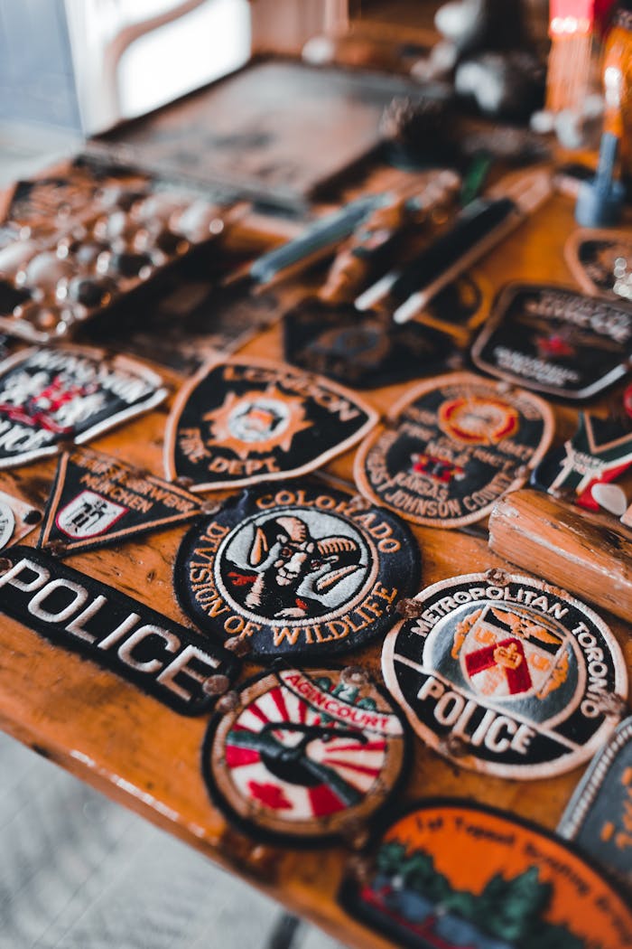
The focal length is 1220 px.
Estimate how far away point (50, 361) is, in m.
0.62
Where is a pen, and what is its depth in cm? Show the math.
Position in the image: (458, 247)
Endpoints: (359, 307), (549, 174)
Apparent size = √((549 - 359)² + (307 - 174)²) = 232 px
Actual size ≈ 13.3 cm
Distance = focal length · actual size / apparent size = 1220 · 13.3 / 232 = 69.9 cm
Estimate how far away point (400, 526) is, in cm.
52.2
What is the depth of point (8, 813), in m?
0.76
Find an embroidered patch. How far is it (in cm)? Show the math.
Position in the image: (297, 571)
Endpoints: (173, 577), (418, 566)
Apparent size = √((418 - 173)² + (577 - 566)²) = 245 px
Actual size ≈ 10.1 cm
Distance = focal length · actual size / apparent size = 1220 · 10.1 / 245 = 50.3 cm
